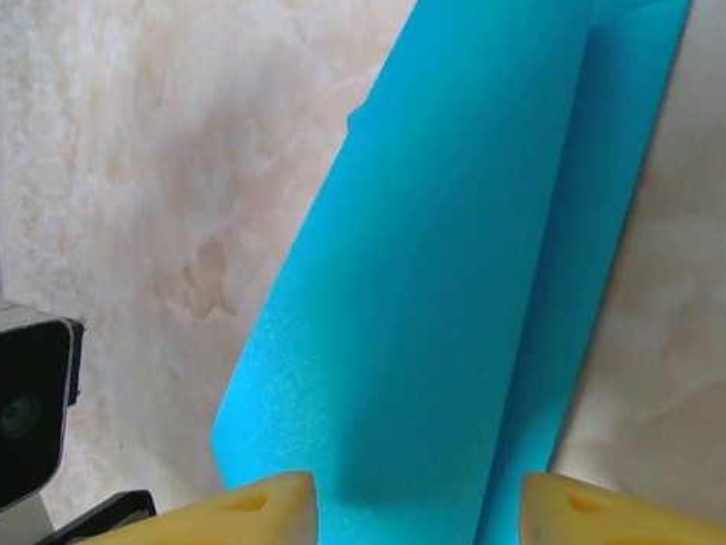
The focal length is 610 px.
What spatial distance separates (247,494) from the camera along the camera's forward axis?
0.275 ft

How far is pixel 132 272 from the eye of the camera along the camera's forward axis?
0.287 metres

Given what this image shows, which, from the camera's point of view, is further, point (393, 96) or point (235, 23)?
point (235, 23)

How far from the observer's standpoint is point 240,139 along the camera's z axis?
0.189 m

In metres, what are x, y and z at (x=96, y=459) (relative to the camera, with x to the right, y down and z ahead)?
(-0.158, 0.111, 0.374)

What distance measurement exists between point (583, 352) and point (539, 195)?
0.089 ft

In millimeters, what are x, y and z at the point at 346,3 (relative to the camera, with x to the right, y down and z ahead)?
(-4, -62, 140)

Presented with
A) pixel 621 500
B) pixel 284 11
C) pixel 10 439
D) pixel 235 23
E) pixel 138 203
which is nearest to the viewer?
pixel 621 500

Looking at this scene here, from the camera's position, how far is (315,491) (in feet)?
0.303

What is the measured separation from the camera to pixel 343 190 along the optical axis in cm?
9.9

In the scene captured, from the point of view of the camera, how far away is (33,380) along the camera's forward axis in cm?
14.1

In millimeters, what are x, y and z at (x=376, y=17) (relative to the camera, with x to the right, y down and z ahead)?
(3, -56, 133)

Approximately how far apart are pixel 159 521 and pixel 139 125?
218 millimetres

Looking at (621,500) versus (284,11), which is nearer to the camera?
(621,500)

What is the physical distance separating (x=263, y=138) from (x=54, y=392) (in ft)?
0.279

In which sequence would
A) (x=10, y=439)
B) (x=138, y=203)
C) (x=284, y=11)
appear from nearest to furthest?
(x=10, y=439) < (x=284, y=11) < (x=138, y=203)

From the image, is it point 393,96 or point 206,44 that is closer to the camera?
point 393,96

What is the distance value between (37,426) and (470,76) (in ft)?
0.408

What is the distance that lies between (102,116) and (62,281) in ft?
0.486

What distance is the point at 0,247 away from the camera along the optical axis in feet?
2.052

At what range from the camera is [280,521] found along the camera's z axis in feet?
0.248

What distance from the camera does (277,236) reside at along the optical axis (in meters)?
0.175

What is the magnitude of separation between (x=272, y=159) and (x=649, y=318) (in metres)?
0.117
